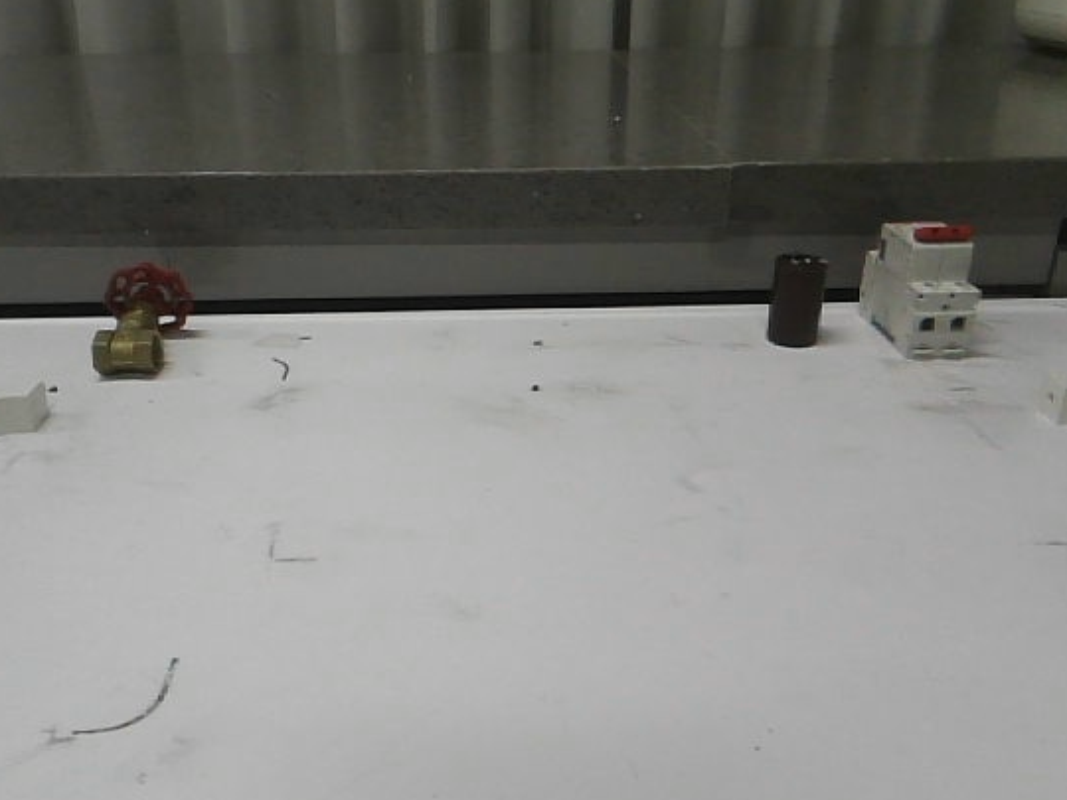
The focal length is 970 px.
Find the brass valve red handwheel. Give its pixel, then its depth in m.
(141, 293), 0.602 m
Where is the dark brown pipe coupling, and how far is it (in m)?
(797, 301), 0.577 m
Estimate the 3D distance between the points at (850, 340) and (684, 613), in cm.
30.4
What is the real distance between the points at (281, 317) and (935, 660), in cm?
44.9
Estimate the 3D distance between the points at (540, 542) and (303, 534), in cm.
10.2
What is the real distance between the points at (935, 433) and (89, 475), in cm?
42.2
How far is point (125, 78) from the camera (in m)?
1.221
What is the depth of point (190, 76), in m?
1.302
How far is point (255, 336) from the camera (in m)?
0.626
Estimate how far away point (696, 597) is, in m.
0.377
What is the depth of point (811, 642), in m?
0.353
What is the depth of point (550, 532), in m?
0.420
